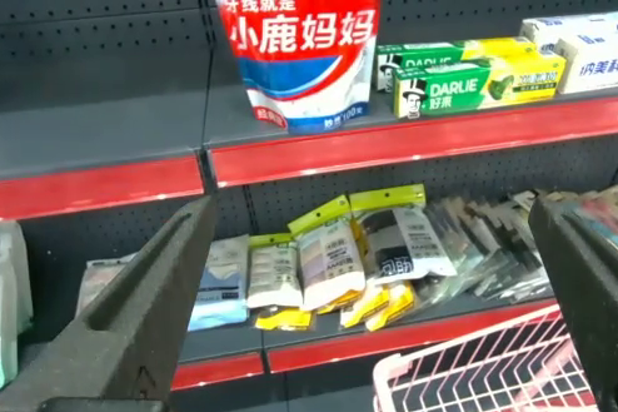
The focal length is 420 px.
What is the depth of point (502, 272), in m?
0.804
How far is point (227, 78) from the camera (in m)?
0.557
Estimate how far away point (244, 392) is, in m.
1.033
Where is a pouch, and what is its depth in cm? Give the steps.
Pixel: (303, 56)
Opposite edges: (239, 67), (372, 67)
Apparent span = 372 − 239 = 133 px
Physical span ≈ 12.9 cm
Distance = focal length × physical span / apparent span = 420 × 12.9 / 133 = 40.7 cm
